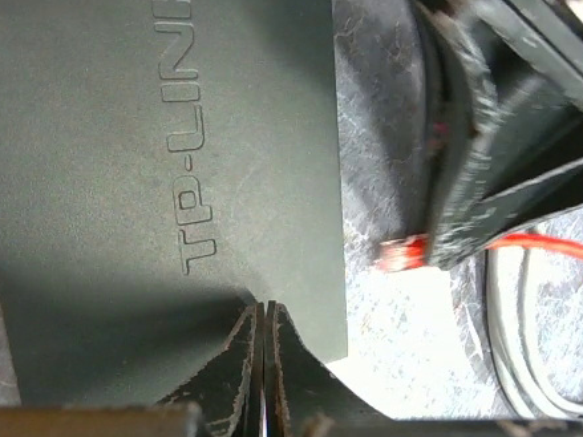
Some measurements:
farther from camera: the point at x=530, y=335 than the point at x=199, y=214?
Yes.
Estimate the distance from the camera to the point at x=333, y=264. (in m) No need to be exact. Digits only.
0.16
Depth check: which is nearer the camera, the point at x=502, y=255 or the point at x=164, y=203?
point at x=164, y=203
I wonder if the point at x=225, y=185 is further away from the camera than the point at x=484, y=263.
No.
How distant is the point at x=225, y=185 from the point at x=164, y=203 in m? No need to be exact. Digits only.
0.02
